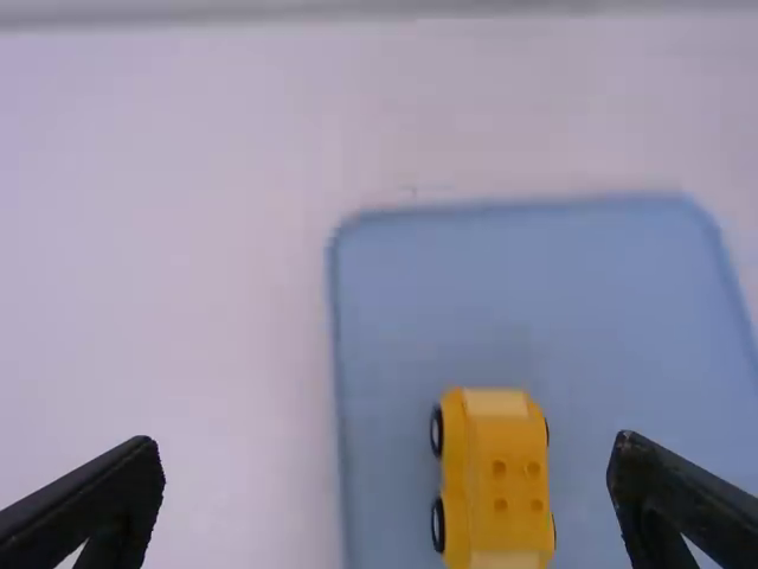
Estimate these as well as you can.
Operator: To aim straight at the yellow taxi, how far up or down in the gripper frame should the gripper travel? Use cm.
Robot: down by 8.4
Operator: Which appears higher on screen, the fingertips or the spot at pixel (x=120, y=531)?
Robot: the fingertips
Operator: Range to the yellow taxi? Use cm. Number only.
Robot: 19.4
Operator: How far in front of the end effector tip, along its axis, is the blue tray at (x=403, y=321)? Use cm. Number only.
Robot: 17.3
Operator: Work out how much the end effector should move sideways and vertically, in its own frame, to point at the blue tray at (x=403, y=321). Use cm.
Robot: right by 1.2, down by 6.7
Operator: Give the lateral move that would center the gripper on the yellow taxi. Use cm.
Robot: right by 4.4
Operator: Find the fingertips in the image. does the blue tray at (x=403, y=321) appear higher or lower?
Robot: higher
